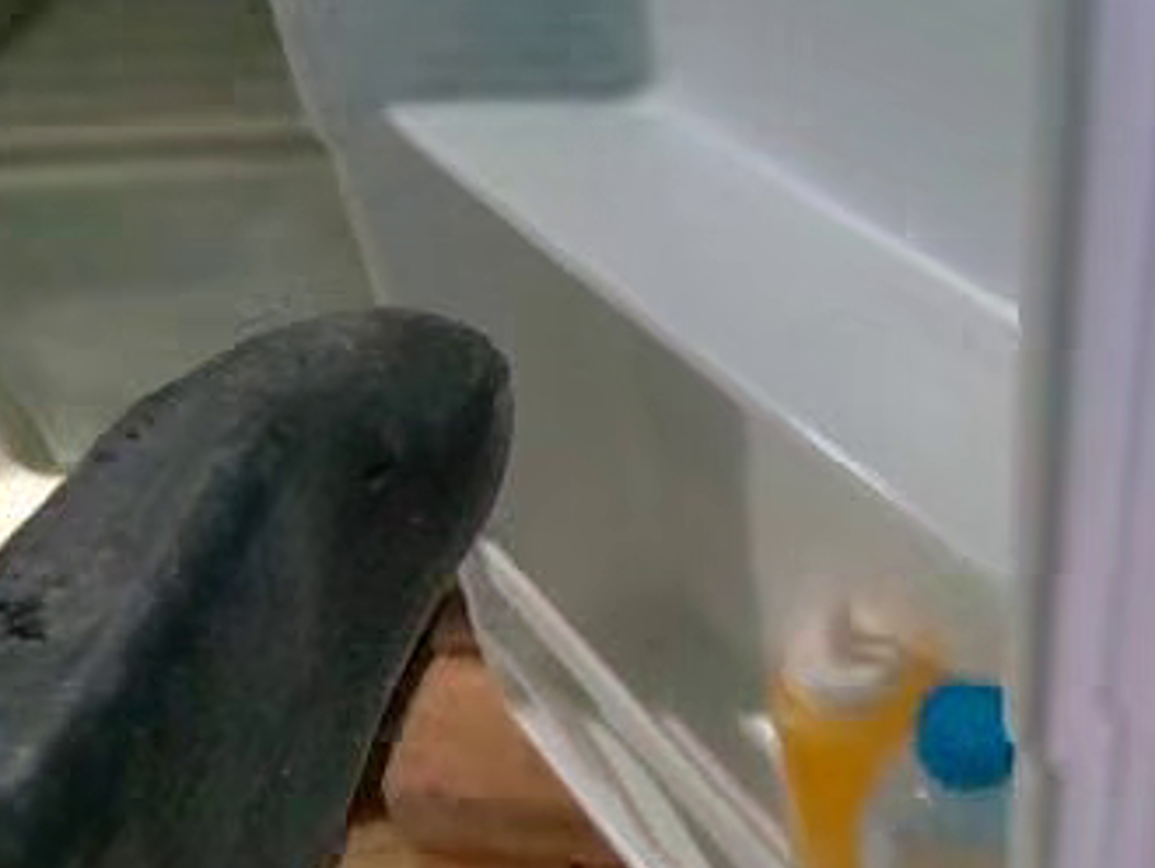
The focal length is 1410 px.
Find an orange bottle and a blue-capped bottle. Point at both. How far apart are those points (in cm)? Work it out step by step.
Orange bottle: at (852, 680), depth ≈ 48.8 cm
Blue-capped bottle: at (939, 827), depth ≈ 44.6 cm
Difference across the image ≈ 4.4 cm
Depth difference = 48.8 - 44.6 = 4.2 cm
Straight-line distance = √(difference across the image² + depth difference²) = √(4.4² + 4.2²) = 6.1 cm
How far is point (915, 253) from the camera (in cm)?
42.1
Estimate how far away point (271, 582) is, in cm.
7.0
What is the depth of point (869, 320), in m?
0.40
